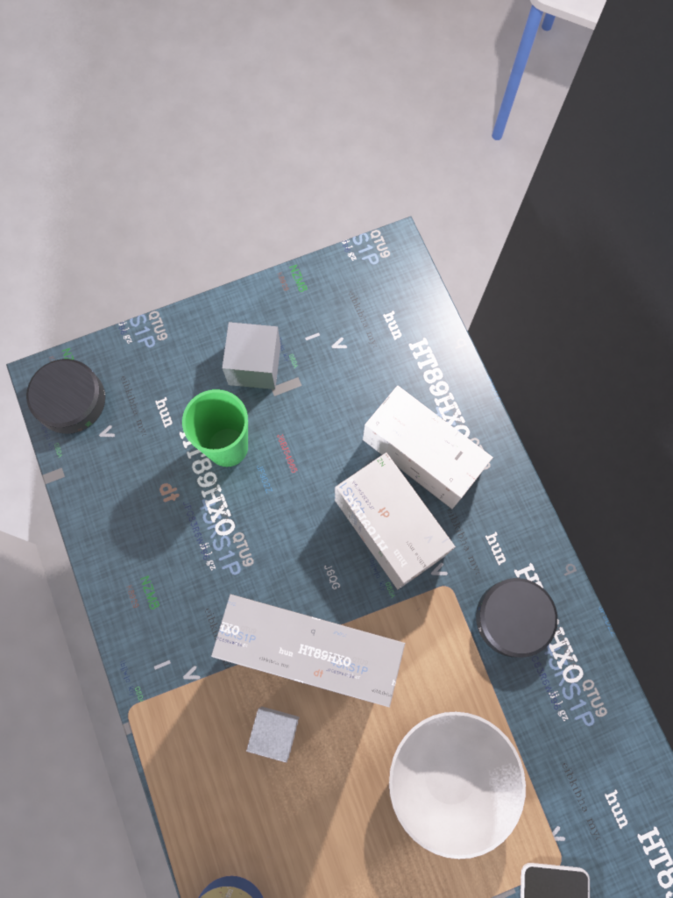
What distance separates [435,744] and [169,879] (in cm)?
104.4

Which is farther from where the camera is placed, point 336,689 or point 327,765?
point 327,765

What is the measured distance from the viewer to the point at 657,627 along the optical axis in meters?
1.243

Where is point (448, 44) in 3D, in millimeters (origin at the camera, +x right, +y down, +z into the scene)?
(304, -1101, 2138)

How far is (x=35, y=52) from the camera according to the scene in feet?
6.959

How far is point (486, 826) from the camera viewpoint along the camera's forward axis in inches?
31.85

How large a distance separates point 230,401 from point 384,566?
25.2cm

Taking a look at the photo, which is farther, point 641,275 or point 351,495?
point 641,275

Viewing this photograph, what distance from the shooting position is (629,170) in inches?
33.77

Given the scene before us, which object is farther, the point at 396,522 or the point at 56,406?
the point at 56,406

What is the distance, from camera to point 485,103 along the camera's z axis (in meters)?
2.090

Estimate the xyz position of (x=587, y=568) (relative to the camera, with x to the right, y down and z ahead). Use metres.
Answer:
(0.461, 0.220, 1.442)

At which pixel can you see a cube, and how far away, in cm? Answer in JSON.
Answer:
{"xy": [272, 734], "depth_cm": 81.3}

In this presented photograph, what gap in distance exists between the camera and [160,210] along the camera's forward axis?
2.000m

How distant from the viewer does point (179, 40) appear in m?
2.134

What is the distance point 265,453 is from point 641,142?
0.530 meters

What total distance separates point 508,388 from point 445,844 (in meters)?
0.883

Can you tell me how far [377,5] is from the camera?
7.116ft
